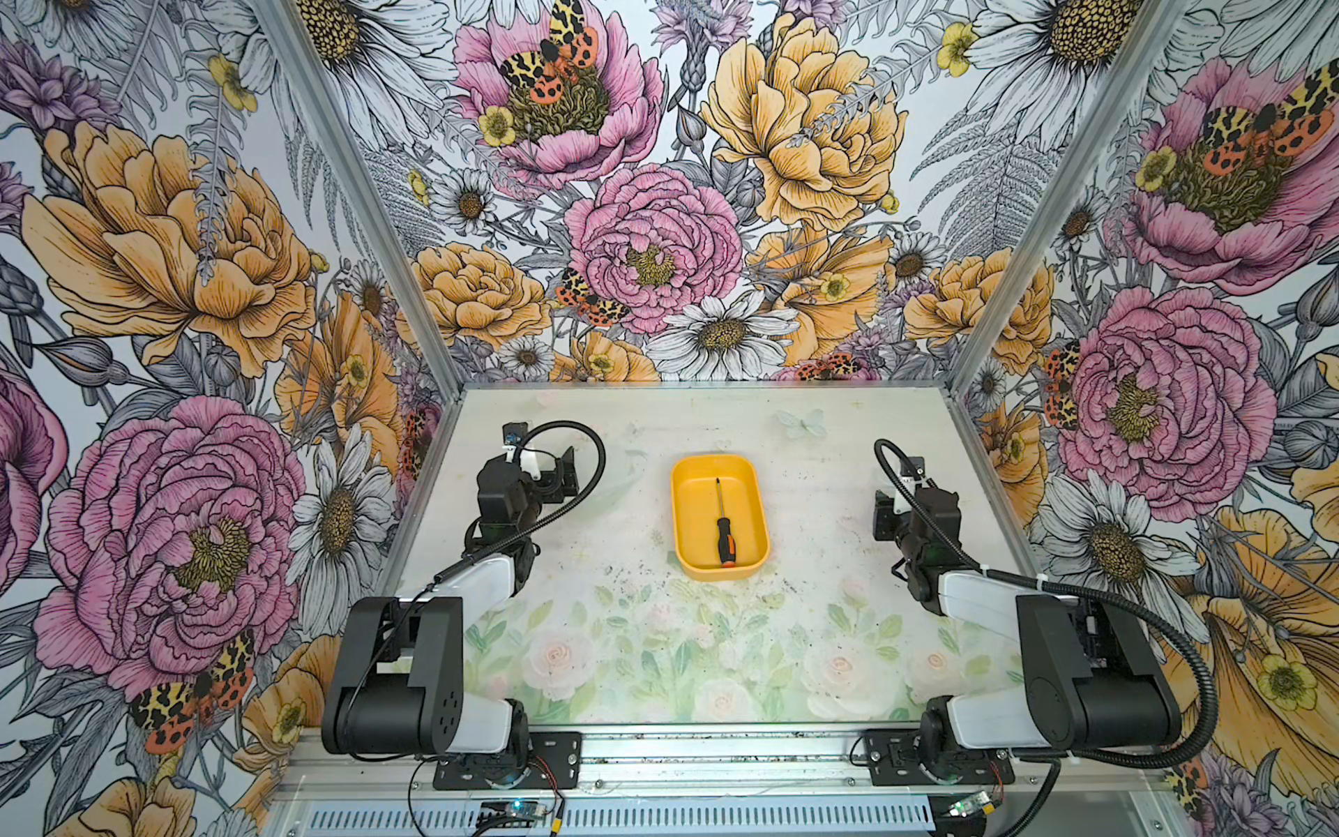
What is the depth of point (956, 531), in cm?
71.7
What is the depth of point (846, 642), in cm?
86.9
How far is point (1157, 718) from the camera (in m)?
0.433
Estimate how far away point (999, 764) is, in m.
0.744
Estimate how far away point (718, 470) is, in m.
1.092
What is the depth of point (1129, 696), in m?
0.440
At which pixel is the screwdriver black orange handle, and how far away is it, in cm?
(727, 552), 93.0 cm
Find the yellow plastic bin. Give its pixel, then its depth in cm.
(698, 504), 104.4 cm
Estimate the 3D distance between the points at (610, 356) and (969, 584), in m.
0.860
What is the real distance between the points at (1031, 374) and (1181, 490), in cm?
36.1
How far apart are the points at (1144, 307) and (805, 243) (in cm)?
53.3
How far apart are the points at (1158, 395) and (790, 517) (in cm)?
57.7
